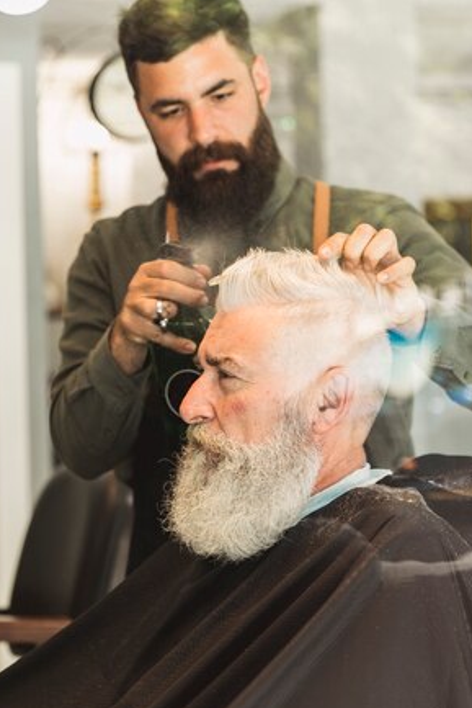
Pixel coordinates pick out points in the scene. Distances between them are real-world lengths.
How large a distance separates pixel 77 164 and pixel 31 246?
0.74 m

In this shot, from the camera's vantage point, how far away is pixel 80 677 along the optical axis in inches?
92.3

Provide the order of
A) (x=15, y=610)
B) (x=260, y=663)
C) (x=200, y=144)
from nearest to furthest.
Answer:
(x=260, y=663)
(x=200, y=144)
(x=15, y=610)

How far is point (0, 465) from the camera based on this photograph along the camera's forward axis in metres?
3.97

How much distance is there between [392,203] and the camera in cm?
248

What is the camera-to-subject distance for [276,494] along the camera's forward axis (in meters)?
2.09

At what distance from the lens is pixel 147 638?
2303 mm

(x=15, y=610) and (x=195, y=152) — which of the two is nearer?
(x=195, y=152)

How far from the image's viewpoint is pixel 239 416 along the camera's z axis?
6.88 ft

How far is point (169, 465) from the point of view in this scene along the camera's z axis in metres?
2.39

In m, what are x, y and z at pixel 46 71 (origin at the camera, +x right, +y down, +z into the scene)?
(-0.37, -0.56, 3.23)

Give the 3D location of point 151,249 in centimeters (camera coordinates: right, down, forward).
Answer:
(-13, -15, 242)

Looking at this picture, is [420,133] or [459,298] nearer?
[459,298]

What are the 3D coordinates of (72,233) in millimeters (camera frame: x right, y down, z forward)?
(-288, -213, 2892)

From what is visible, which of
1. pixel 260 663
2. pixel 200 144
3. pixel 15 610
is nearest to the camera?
pixel 260 663

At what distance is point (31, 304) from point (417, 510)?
198cm

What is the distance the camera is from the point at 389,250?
2.24 metres

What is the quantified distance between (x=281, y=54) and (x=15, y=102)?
3.12 feet

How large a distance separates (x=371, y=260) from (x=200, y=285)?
264mm

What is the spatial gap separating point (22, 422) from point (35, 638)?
45.4 inches

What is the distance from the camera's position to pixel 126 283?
2.44 metres

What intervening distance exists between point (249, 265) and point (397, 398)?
0.92 feet

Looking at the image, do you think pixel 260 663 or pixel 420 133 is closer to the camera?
pixel 260 663
